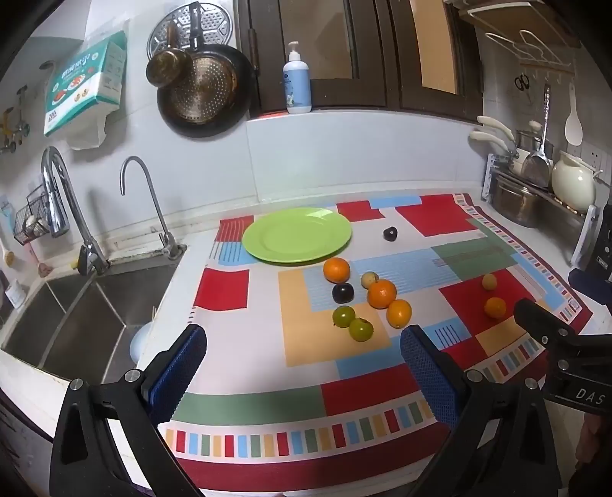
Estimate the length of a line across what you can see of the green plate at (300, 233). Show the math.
Real span ≈ 21.9 cm
Opposite edges: (243, 244), (351, 226)
Span in the image = √((351 − 243)² + (244 − 226)²) = 109 px
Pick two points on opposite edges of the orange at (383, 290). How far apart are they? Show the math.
Real span ≈ 4.2 cm
Opposite edges: (370, 305), (392, 282)
Span in the image = √((392 − 370)² + (305 − 282)²) = 32 px
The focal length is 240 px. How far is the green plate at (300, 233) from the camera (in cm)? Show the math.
Distance = focal length × real span ÷ span in the image = 240 × 21.9 ÷ 109 = 48.2 cm
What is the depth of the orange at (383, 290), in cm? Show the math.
Distance = focal length × real span ÷ span in the image = 240 × 4.2 ÷ 32 = 31.5 cm
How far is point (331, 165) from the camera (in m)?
0.540
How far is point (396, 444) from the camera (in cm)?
15.8
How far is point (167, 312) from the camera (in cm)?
33.4
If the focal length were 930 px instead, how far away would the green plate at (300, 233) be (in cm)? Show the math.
Distance = focal length × real span ÷ span in the image = 930 × 21.9 ÷ 109 = 186.9 cm
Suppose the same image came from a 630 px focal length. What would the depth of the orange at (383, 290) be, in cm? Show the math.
Distance = focal length × real span ÷ span in the image = 630 × 4.2 ÷ 32 = 82.7 cm
